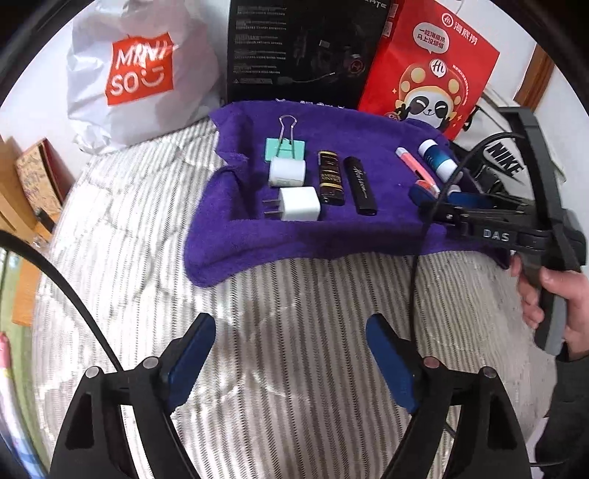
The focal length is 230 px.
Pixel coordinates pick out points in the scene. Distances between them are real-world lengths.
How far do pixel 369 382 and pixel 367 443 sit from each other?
51 mm

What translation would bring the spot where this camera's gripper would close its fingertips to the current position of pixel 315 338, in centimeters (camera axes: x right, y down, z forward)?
(1.8, 2.4, 2.4)

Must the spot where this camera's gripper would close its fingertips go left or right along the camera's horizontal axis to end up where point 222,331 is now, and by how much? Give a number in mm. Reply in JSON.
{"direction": "left", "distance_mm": 48}

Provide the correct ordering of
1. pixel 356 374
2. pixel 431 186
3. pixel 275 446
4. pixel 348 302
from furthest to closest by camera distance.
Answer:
pixel 431 186 → pixel 348 302 → pixel 356 374 → pixel 275 446

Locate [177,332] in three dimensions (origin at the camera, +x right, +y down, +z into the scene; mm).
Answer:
(-82, 55, 142)

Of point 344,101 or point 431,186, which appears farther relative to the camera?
point 344,101

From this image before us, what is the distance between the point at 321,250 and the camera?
0.577 feet

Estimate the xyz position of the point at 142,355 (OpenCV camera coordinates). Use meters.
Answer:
(-0.108, 0.073, 0.128)

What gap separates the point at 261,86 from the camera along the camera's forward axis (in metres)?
0.253

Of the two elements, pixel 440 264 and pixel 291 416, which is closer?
pixel 291 416

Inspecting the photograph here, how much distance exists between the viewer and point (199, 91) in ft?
0.727

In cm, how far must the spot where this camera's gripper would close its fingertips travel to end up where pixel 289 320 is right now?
3.0

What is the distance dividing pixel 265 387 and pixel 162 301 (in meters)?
0.099

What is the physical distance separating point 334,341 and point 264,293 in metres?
0.063

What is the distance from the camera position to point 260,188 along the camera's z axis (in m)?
0.207

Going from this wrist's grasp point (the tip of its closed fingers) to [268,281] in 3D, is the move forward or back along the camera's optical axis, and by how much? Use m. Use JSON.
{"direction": "forward", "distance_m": 0.040}

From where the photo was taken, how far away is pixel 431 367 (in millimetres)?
63

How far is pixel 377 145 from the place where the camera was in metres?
0.278

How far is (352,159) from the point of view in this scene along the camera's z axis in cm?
23.2

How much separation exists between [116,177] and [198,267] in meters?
0.188

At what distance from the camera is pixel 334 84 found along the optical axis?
0.854ft

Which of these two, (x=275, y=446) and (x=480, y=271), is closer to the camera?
(x=275, y=446)

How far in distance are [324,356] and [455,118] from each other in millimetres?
462

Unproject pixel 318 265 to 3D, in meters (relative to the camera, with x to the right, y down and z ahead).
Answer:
(0.023, 0.008, 0.182)

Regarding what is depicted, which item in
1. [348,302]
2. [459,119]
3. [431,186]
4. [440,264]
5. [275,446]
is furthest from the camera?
[459,119]

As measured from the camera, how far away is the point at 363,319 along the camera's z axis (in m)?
0.165

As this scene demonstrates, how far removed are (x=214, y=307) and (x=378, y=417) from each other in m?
0.149
